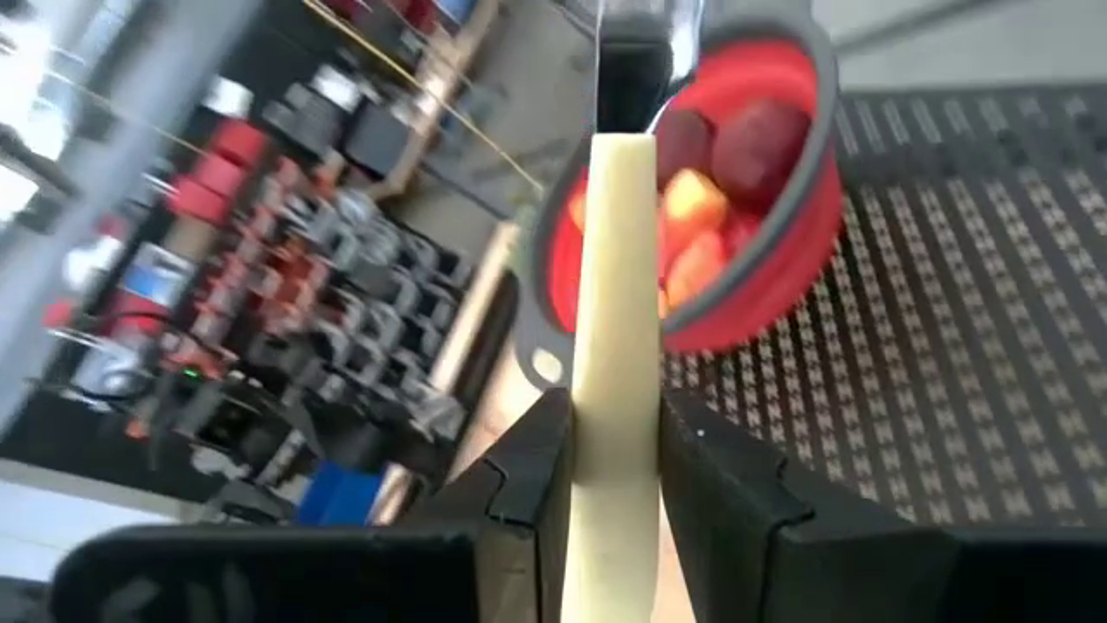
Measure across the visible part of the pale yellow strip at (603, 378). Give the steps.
Actual size ≈ 1.6 cm
Opposite edges: (572, 377), (660, 380)
Size in the image = √((660 - 572)² + (380 - 377)²) = 88 px
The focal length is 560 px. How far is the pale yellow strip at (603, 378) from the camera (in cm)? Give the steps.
Distance from the camera = focal length × actual size / size in the image = 560 × 1.6 / 88 = 10.2 cm
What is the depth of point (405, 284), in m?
2.452
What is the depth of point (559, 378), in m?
0.288
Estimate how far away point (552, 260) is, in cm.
36.0
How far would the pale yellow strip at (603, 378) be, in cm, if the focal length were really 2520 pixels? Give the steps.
Distance from the camera = focal length × actual size / size in the image = 2520 × 1.6 / 88 = 45.8 cm
